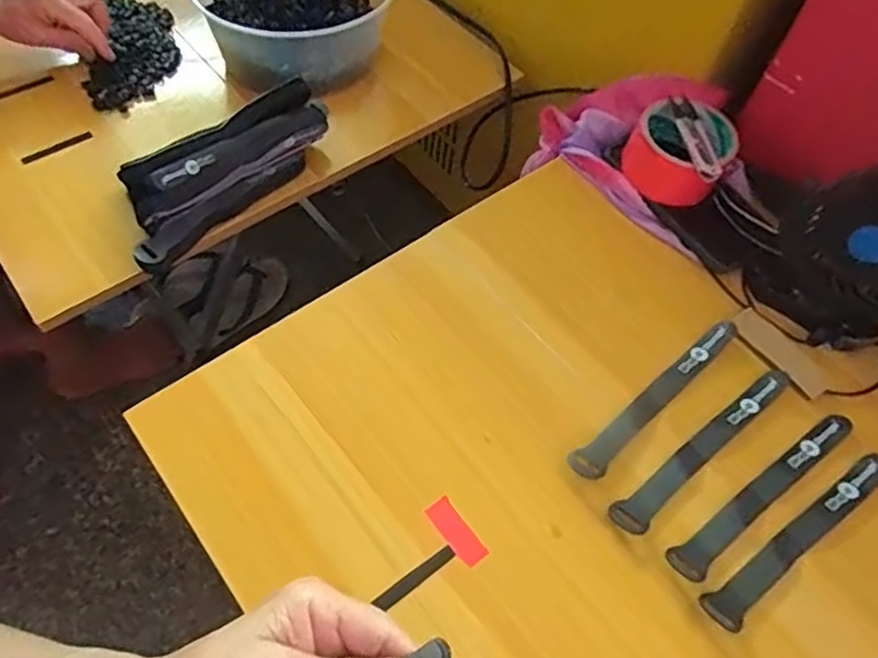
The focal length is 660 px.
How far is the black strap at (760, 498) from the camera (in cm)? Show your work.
Endpoints: (676, 571), (852, 424)
True span ≈ 16.4 cm
Span in the image = √((852 - 676)² + (571 - 424)²) = 229 px
Distance = focal length · true span / span in the image = 660 · 16.4 / 229 = 47.3 cm
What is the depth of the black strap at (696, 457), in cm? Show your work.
Endpoints: (776, 370), (618, 527)
True span ≈ 16.5 cm
Span in the image = √((776 - 618)² + (527 - 370)²) = 223 px
Distance = focal length · true span / span in the image = 660 · 16.5 / 223 = 48.8 cm
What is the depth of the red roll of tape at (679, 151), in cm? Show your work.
Endpoints: (713, 105), (647, 200)
True span ≈ 10.4 cm
Span in the image = √((713 - 647)² + (200 - 105)²) = 116 px
Distance = focal length · true span / span in the image = 660 · 10.4 / 116 = 59.2 cm
